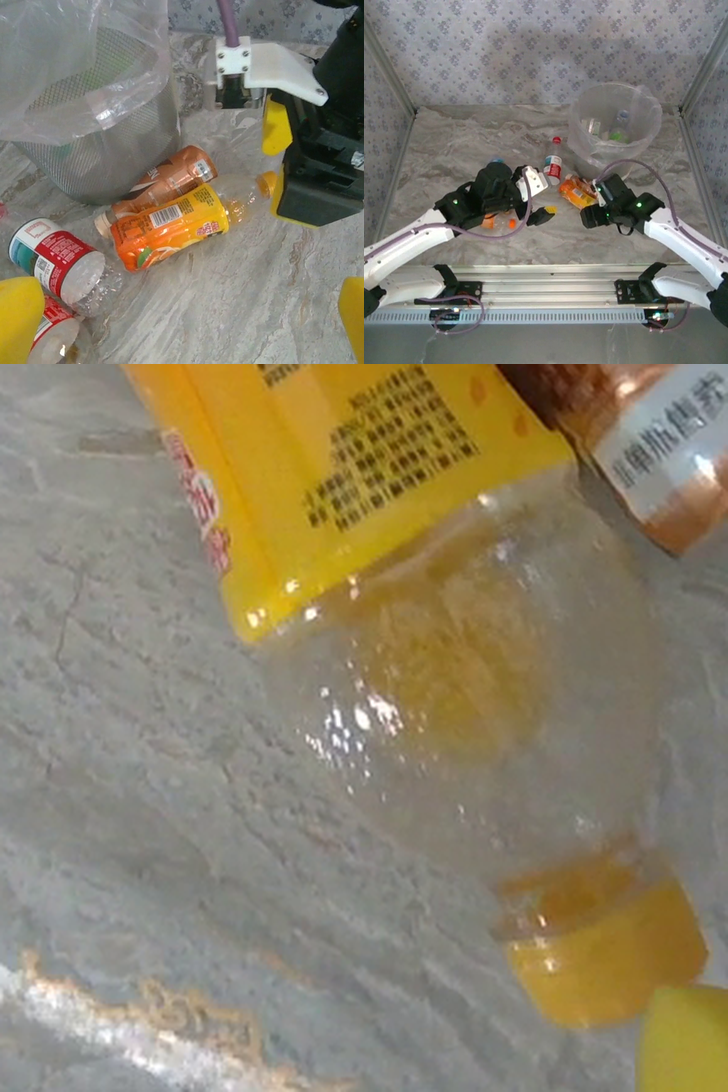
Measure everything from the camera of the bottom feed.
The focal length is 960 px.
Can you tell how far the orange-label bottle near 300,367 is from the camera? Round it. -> The camera is 0.13 m from the orange-label bottle near 300,367.
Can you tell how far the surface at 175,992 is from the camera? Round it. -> The camera is 0.20 m from the surface at 175,992.
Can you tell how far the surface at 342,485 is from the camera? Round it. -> The camera is 0.13 m from the surface at 342,485.
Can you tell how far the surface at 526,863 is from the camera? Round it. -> The camera is 0.16 m from the surface at 526,863.
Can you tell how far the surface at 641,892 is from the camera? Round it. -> The camera is 0.16 m from the surface at 641,892.
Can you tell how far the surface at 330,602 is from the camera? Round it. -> The camera is 0.14 m from the surface at 330,602.
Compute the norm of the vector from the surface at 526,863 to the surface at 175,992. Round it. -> Just about 0.08 m.
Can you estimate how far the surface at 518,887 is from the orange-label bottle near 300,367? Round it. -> Estimated: 0.09 m.
